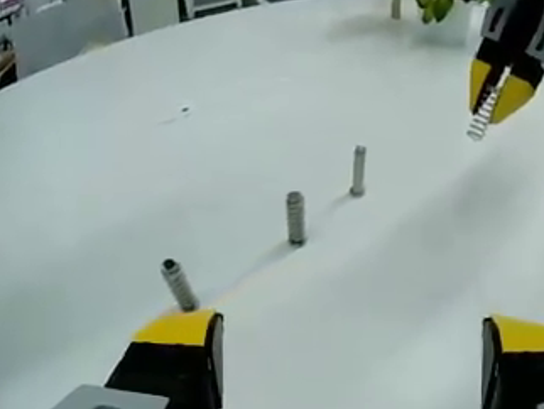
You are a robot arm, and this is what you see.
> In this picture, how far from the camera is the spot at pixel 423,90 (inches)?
About 21.7 in.
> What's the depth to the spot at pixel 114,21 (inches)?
Close to 44.8 in.
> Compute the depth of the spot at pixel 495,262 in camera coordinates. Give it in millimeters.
The spot at pixel 495,262 sits about 283 mm away.
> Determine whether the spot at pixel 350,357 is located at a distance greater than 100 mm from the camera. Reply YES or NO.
YES
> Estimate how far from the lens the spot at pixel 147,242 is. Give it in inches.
About 13.8 in from the camera.
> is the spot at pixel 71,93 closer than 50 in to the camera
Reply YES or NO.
YES
